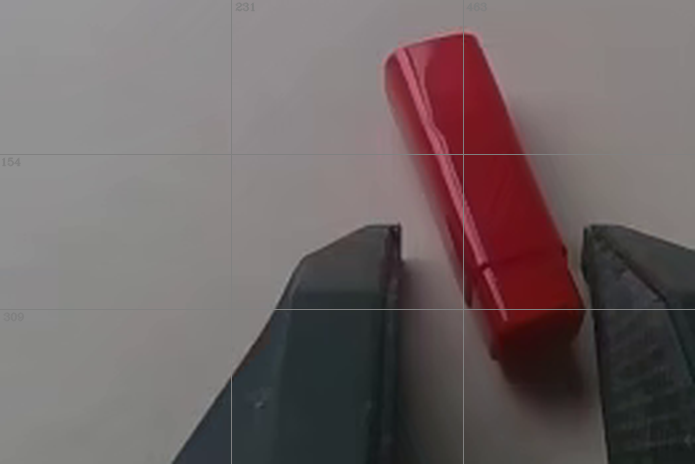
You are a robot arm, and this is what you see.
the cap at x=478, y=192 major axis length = 3 cm
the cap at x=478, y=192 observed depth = 10 cm
